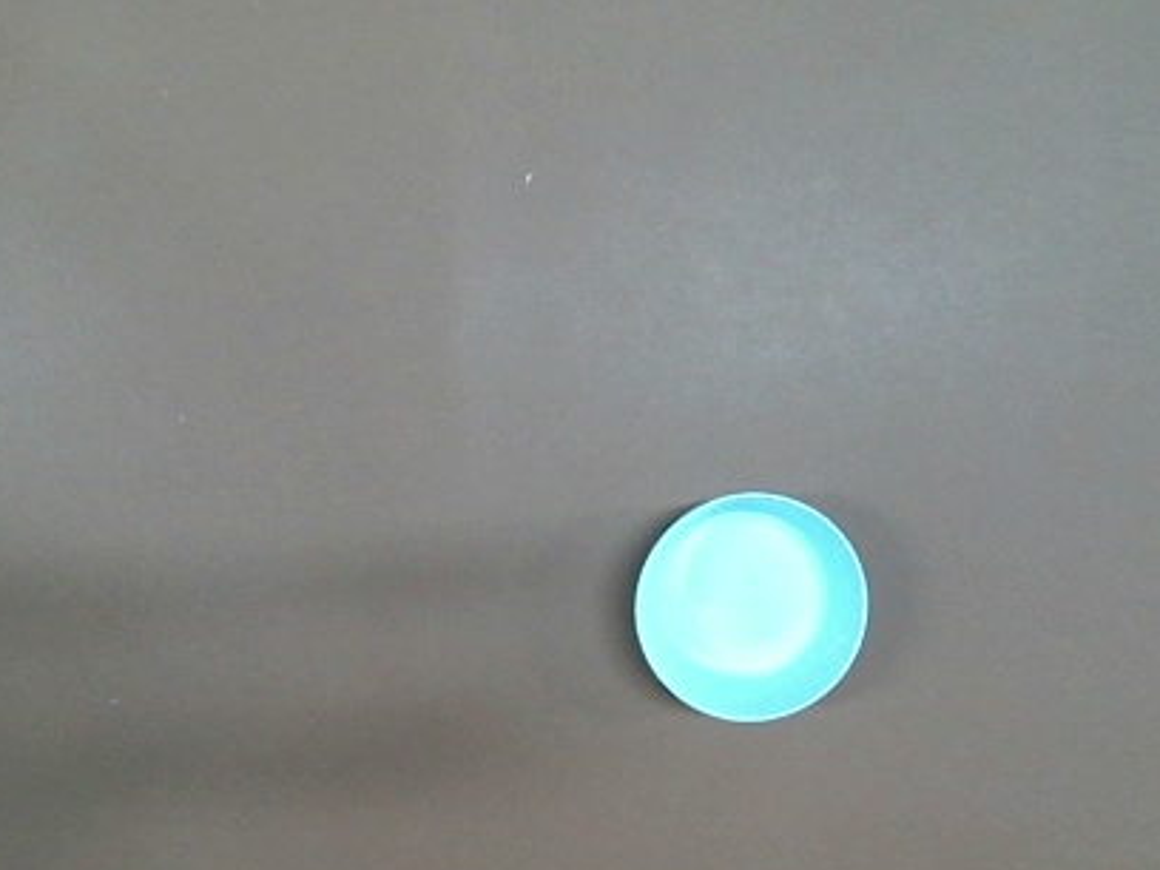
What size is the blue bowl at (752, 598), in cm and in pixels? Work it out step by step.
True size ~ 12.2 cm
Opposite edges: (635, 607), (865, 607)
Size in the image = 865 - 635 = 230 px
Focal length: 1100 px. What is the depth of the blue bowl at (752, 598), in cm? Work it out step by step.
Depth = focal length * true size / size in the image = 1100 * 12.2 / 230 = 58.3 cm
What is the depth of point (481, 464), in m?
0.605
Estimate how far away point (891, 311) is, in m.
0.586
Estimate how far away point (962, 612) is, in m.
0.612
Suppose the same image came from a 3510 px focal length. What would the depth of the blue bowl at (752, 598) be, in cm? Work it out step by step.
Depth = focal length * true size / size in the image = 3510 * 12.2 / 230 = 186.2 cm
